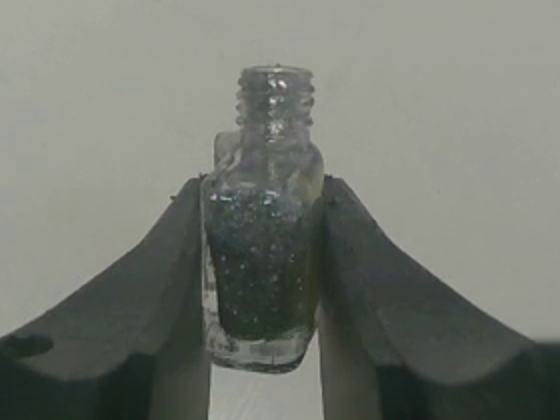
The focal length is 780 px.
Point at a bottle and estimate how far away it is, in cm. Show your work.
Location: (261, 193)
Endpoints: (263, 67), (263, 371)
Size in the image = 371 - 67 = 304 px
Actual size ≈ 4.7 cm
Distance from the camera = focal length * actual size / size in the image = 780 * 4.7 / 304 = 12.1 cm
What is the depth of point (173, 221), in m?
0.117
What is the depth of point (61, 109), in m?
0.570
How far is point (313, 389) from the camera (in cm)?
48.6
